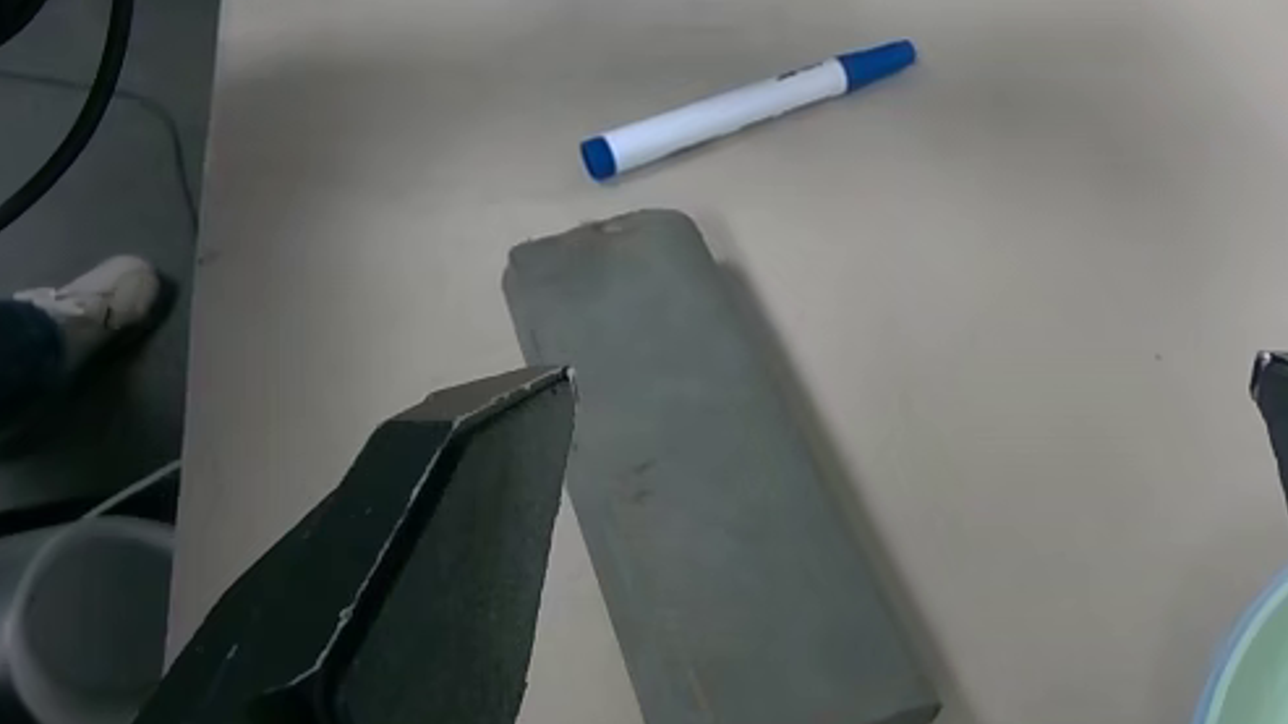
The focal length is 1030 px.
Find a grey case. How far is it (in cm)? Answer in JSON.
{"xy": [774, 673], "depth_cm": 22.4}
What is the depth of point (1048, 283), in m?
0.323
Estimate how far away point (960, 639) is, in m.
0.249
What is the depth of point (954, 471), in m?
0.279
